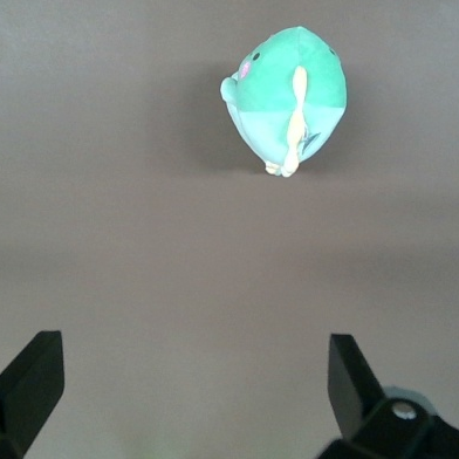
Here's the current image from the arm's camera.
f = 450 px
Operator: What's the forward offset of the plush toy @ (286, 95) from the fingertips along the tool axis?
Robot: about 24.3 cm
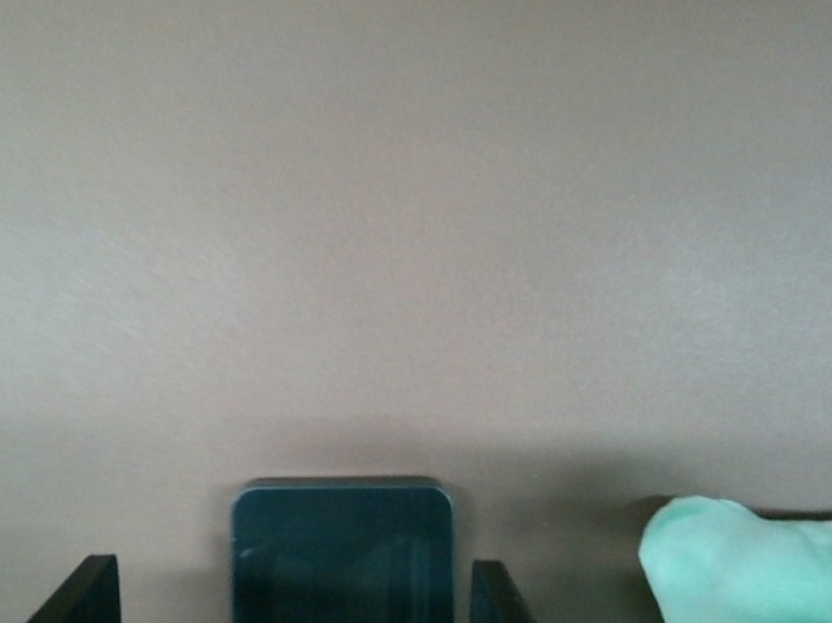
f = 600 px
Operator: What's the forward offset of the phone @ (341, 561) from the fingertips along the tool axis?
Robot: about 3.1 cm
